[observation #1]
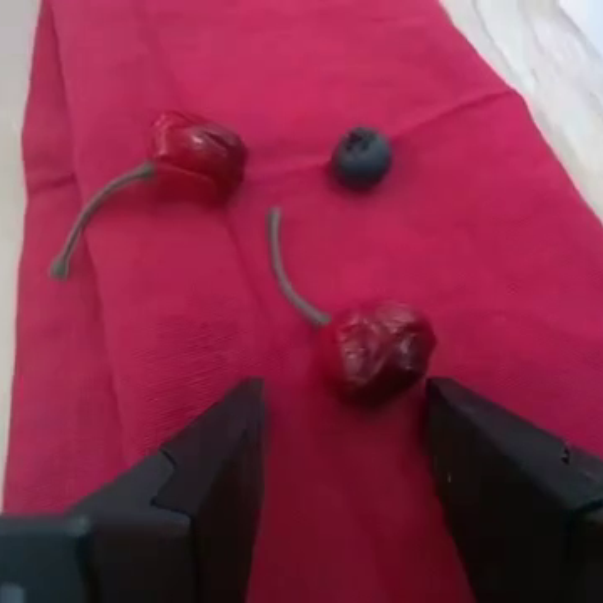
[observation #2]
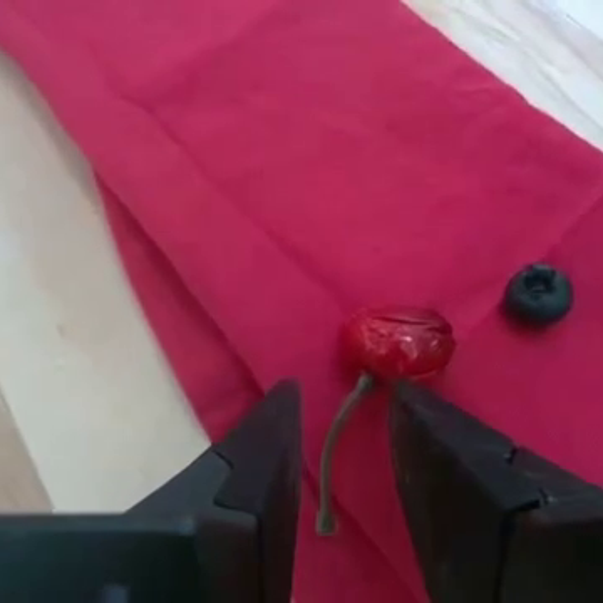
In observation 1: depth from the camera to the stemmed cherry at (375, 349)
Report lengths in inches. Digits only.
4.2

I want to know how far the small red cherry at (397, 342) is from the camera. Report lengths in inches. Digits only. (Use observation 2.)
4.5

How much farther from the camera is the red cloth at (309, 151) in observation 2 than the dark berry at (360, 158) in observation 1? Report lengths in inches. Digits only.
0.9

